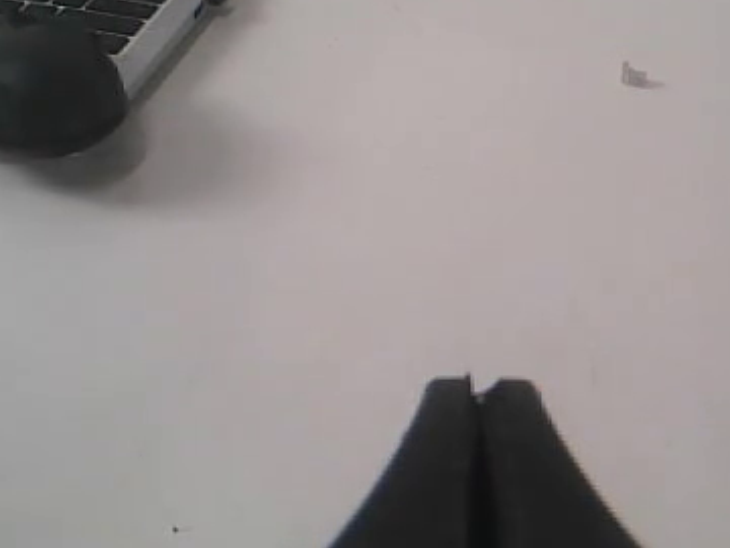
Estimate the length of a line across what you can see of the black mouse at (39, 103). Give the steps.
True size ≈ 6.1 cm
Endpoints: (26, 16), (47, 157)
Size in the image = √((47 - 26)² + (157 - 16)²) = 143 px
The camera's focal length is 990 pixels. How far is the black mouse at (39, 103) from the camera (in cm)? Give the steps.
Distance from the camera = focal length × true size / size in the image = 990 × 6.1 / 143 = 42.2 cm
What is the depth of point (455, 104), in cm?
49.7
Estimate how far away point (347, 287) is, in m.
0.388
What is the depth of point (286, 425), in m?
0.331
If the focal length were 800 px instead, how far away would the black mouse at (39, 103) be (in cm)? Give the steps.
Distance from the camera = focal length × true size / size in the image = 800 × 6.1 / 143 = 34.1 cm
